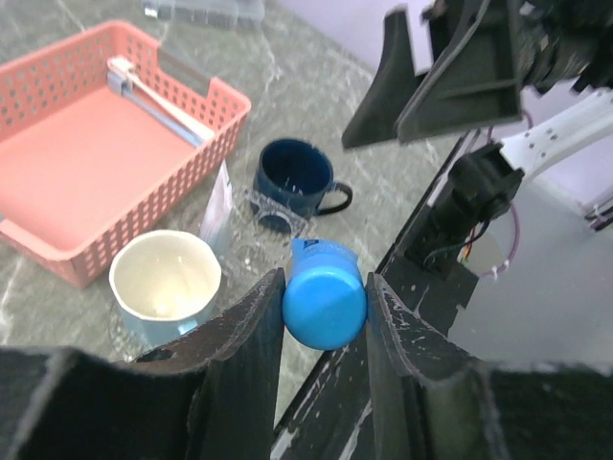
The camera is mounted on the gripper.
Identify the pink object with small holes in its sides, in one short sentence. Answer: It is a plastic basket.
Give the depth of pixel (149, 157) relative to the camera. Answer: 544 millimetres
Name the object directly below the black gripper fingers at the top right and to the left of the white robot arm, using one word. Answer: Mug
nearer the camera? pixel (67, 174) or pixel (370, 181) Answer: pixel (67, 174)
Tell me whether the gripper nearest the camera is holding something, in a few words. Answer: Yes, it is.
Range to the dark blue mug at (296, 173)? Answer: 547 millimetres
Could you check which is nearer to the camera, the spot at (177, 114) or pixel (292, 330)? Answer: pixel (292, 330)
